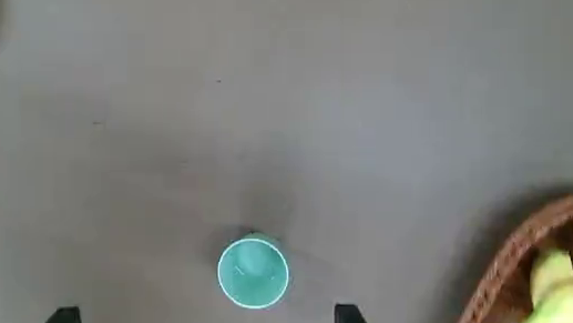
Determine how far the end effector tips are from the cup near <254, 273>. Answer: 0.383 meters.
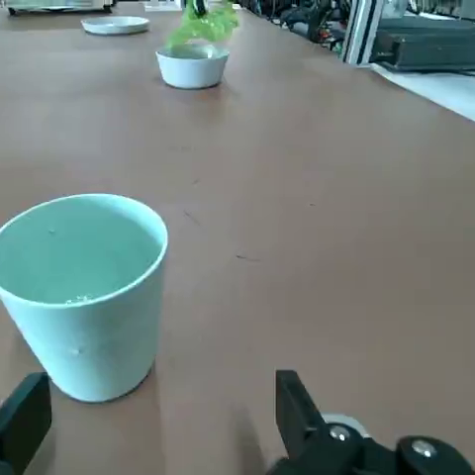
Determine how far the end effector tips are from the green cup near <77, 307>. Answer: 0.048 meters.
